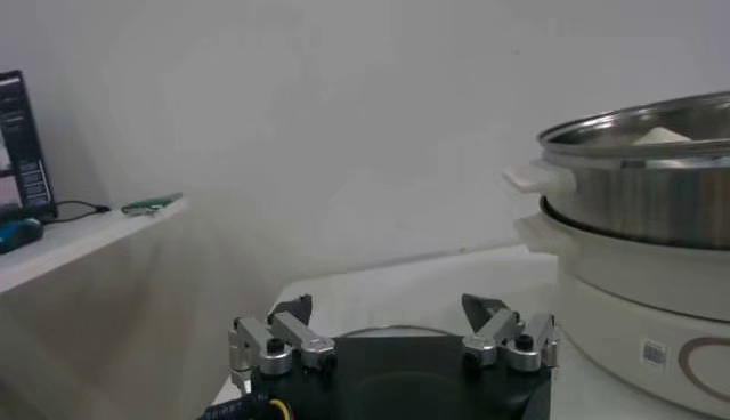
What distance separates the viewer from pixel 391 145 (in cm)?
65.4

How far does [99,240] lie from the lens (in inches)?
16.98

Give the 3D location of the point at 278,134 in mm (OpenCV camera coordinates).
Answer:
(-159, -140, 663)

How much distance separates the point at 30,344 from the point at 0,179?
1.377 feet

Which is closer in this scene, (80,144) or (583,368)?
(583,368)

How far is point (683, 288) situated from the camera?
0.26 meters

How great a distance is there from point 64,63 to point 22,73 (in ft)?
0.22

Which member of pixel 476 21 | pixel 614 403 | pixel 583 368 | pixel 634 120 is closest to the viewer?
pixel 614 403

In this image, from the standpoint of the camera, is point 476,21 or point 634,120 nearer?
point 634,120

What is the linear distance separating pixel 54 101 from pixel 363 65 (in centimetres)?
56.7

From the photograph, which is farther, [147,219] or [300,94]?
[300,94]

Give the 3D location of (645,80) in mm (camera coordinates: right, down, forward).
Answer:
(442, -213, 593)

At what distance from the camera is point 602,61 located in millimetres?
591

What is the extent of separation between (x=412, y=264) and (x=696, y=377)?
1.466 ft

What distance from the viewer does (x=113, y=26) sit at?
2.072ft

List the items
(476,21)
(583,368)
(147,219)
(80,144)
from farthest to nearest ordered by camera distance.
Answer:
(80,144), (476,21), (147,219), (583,368)

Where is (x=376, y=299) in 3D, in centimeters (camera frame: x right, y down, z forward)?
(1.3, 13.4, 58.5)

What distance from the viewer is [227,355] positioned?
796 millimetres

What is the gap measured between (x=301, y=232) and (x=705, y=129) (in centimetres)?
60.1

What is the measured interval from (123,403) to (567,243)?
992 mm

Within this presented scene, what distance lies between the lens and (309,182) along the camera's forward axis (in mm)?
682

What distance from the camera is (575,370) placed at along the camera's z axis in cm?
36.0

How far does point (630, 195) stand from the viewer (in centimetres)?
26.6
